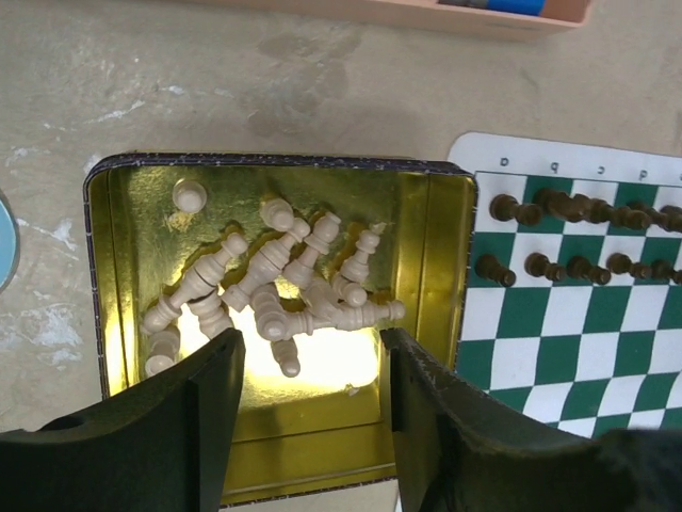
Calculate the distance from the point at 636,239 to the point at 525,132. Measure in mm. about 125 mm
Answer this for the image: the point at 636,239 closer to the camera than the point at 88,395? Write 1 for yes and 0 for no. 0
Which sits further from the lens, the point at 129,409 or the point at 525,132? the point at 525,132
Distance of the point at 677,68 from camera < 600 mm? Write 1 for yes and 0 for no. 1
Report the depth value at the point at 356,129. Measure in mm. about 248 mm
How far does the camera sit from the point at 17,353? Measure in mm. about 229 mm
